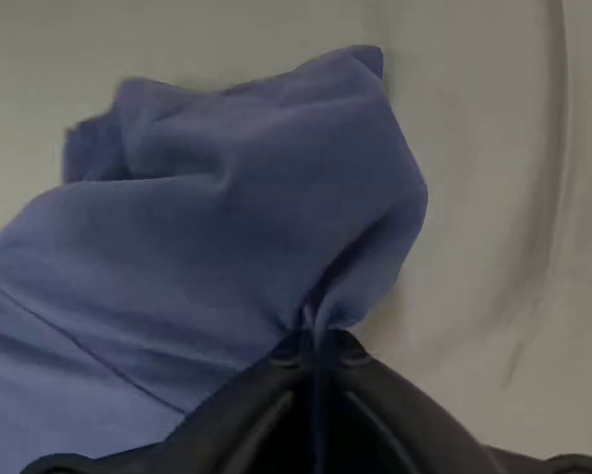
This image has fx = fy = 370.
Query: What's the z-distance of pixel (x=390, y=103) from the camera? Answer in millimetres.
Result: 142 millimetres
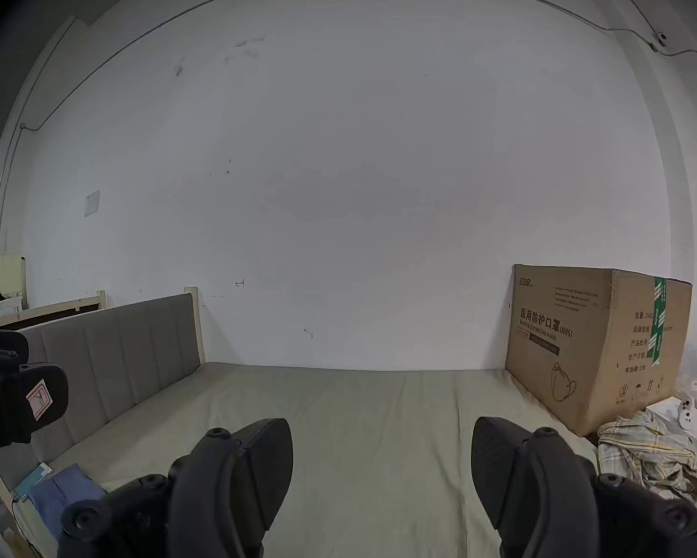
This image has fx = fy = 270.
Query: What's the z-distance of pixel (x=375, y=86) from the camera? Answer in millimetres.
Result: 1073 millimetres
